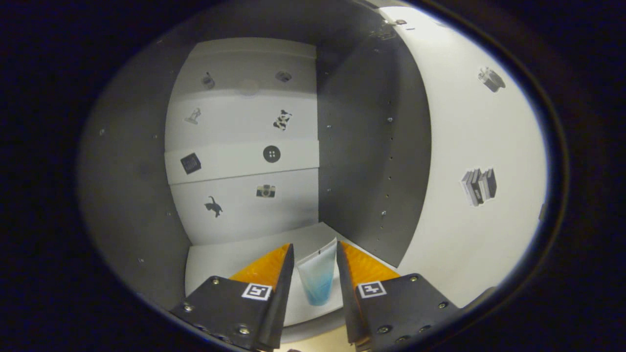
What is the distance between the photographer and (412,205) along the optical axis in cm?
18.7

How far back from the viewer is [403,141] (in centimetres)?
18.6

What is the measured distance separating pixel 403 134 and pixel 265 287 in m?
0.232

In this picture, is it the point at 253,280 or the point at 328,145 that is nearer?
the point at 253,280

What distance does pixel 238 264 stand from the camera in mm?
231

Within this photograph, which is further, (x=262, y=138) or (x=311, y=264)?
(x=262, y=138)

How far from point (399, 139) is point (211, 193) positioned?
1.155 ft

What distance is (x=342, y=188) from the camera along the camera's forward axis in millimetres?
333

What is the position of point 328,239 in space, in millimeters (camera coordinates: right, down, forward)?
(28, 148, 342)

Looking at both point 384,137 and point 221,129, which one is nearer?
point 384,137

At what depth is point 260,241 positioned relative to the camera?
32.5 centimetres

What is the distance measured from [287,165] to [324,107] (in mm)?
182

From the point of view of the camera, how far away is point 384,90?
18.7 cm

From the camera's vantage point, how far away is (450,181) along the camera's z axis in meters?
0.130

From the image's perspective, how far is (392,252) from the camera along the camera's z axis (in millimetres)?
220

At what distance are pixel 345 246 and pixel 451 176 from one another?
14.1cm

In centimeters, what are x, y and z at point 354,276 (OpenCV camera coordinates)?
(2.4, 6.9, 8.3)

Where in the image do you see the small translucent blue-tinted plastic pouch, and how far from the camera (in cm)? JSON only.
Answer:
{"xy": [318, 278], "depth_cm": 13.2}

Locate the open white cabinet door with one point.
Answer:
[479,146]
